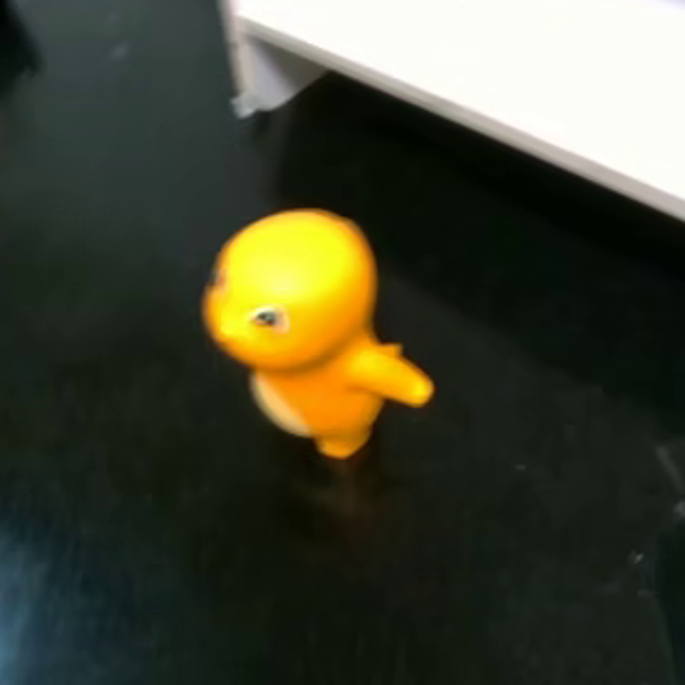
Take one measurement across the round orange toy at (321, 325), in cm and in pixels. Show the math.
Actual span ~ 5.8 cm
Endpoints: (253, 372), (374, 291)
Apparent span = sqrt((374 - 253)**2 + (372 - 291)**2) = 146 px
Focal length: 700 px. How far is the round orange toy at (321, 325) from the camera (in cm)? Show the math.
Depth = focal length * actual span / apparent span = 700 * 5.8 / 146 = 27.8 cm
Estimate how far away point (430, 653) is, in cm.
30.1
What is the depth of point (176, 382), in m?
0.404
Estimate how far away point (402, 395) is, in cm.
31.8
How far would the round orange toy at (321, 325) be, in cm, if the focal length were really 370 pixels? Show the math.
Depth = focal length * actual span / apparent span = 370 * 5.8 / 146 = 14.7 cm
